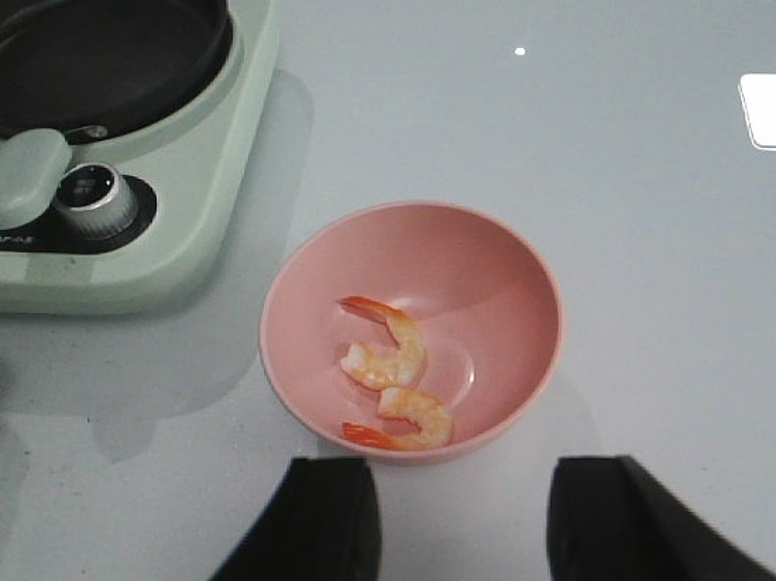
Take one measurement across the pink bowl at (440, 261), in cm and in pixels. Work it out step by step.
Actual size ≈ 13.2 cm
Edge pixels: (283, 265), (538, 393)
Size in the image = √((538 − 283)² + (393 − 265)²) = 285 px
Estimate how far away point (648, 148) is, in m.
0.45
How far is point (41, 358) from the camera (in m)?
0.37
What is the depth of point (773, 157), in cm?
43.9
